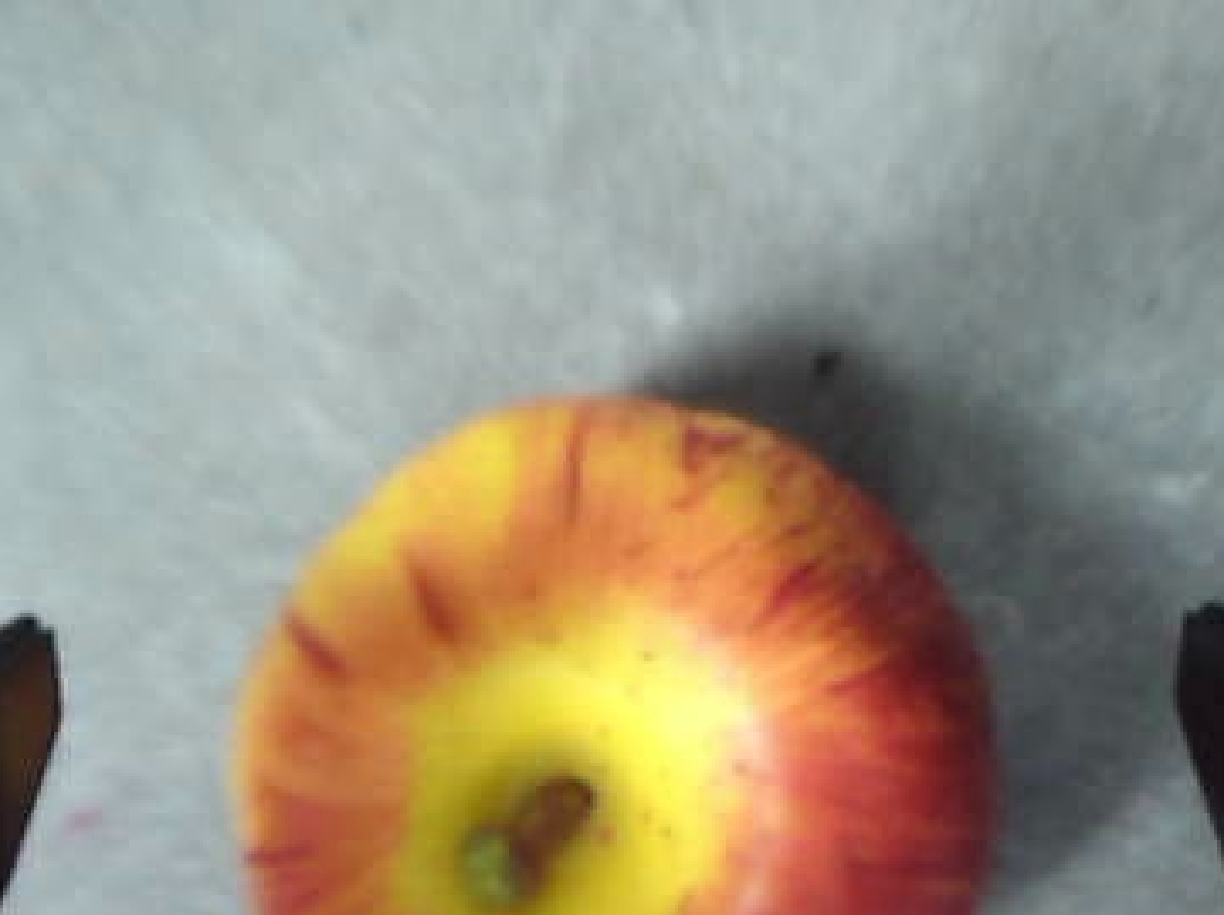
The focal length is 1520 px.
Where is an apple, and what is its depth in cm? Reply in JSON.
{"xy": [615, 787], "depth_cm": 12.0}
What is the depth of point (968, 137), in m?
0.181
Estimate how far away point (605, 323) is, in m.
0.185
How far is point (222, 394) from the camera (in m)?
0.192
